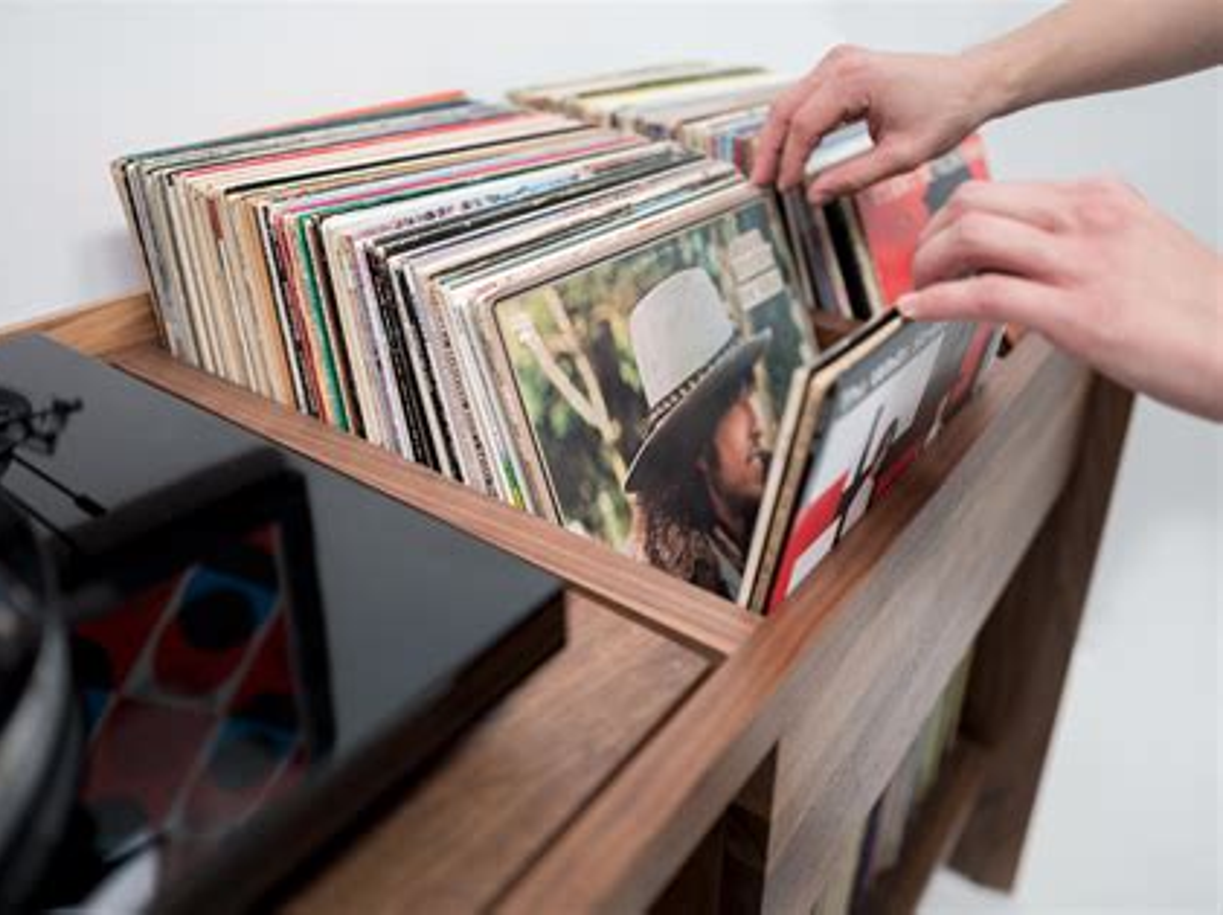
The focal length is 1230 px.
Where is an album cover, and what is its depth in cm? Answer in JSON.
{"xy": [660, 390], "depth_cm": 108.5}
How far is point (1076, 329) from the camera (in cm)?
83.8
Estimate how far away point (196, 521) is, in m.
0.84
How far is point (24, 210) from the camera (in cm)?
115.8
